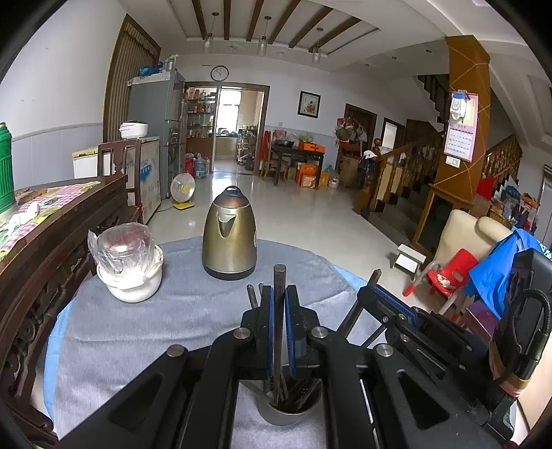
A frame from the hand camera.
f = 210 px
So how far is the steel cup located at (287, 416) from the grey cloth located at (138, 332) in metres?
0.34 m
So how far is the spot at (100, 165) from the spot at (278, 126) in metres?
3.82 m
So how far is the spot at (254, 110) from the spot at (175, 123) in metres?
2.19 m
So how far is the spot at (359, 63) from the spot at (141, 77) in metres?
4.03 m
I'm trying to figure out how much farther back the spot at (100, 165) is than the steel cup located at (287, 416). Any idea in metres?
0.91 m
Is it the grey cloth located at (138, 332) or the spot at (359, 63) that's closer to the camera?
The grey cloth located at (138, 332)
How far into the scene is the spot at (141, 77), counting from the camera in metres?
1.75 m
